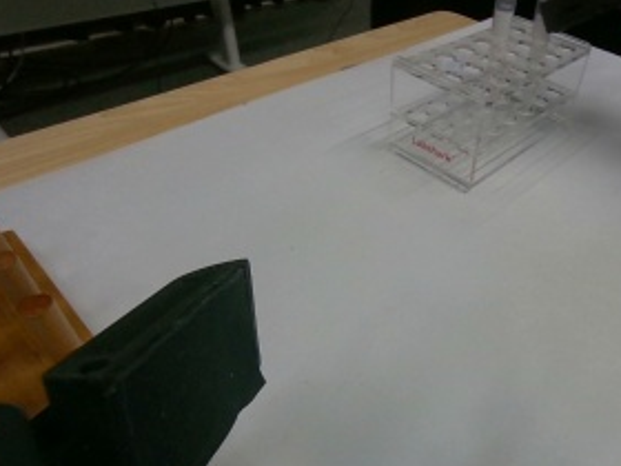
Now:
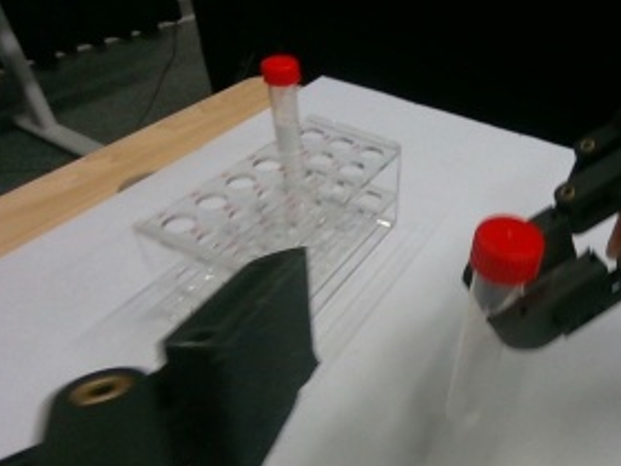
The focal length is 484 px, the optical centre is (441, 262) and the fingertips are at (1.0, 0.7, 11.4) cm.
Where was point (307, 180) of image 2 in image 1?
[510, 60]
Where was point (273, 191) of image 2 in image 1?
[487, 62]
